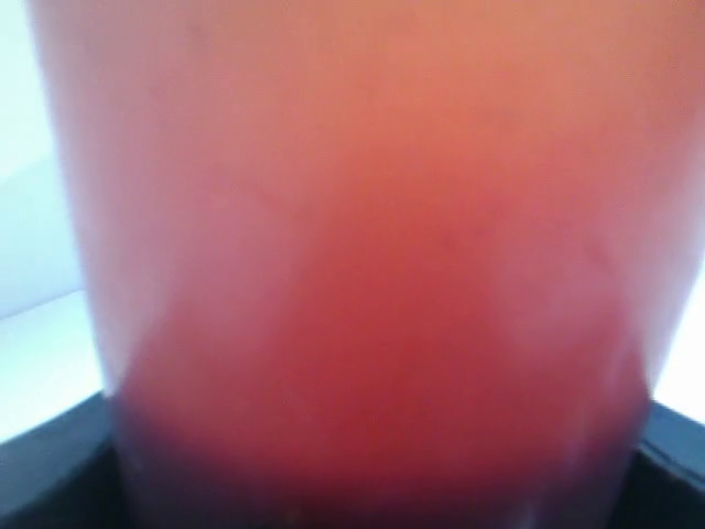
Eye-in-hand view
The spot at pixel 104,481 appears at a camera distance of 7.5 centimeters.
The estimated depth of the spot at pixel 697,401 from the camera is 25.5 centimeters.
The spot at pixel 91,465 lies at roughly 7.1 centimeters from the camera.
Seen from the camera, of the spot at pixel 52,300 and the spot at pixel 36,496 the further one is the spot at pixel 52,300.
Looking at the spot at pixel 80,316 and the spot at pixel 96,501, the camera sits closer to the spot at pixel 96,501.
In the real scene, the spot at pixel 36,496 and the spot at pixel 96,501 are separated by 1.2 centimeters, point to point.
